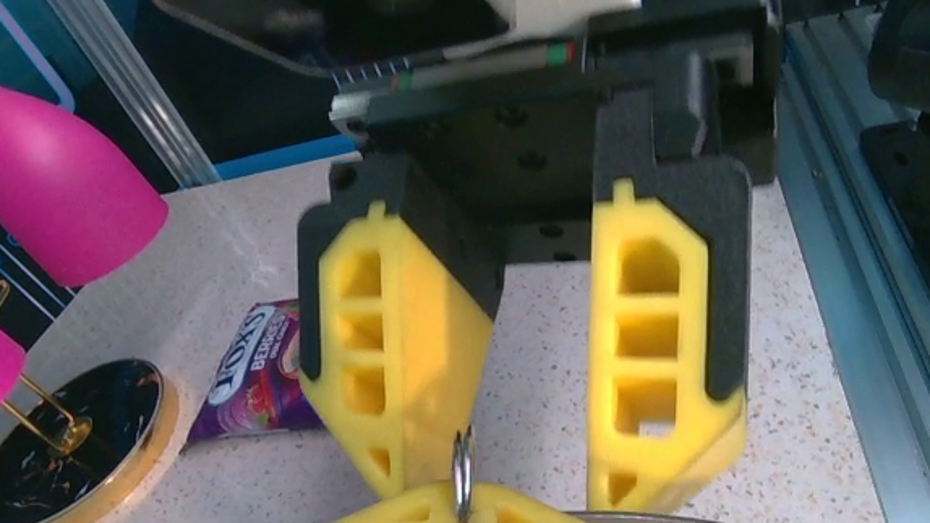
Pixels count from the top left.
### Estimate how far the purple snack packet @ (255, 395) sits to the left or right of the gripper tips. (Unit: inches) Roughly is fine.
left: 6

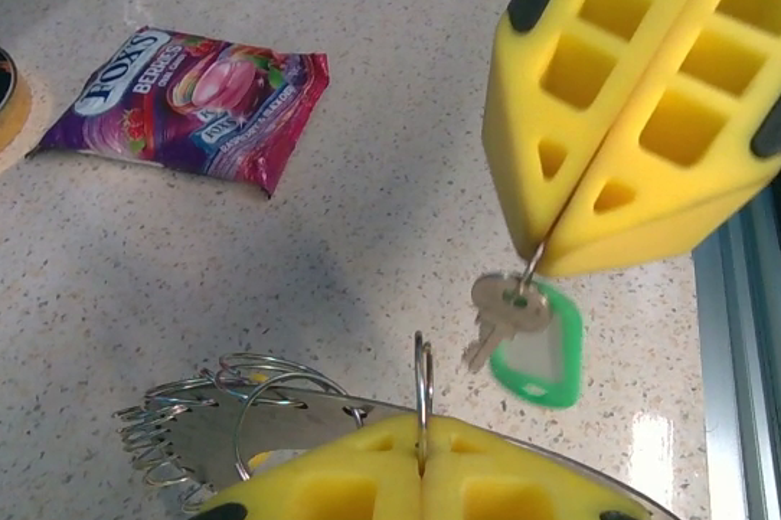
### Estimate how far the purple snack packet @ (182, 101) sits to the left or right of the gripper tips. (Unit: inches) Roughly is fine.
left: 6

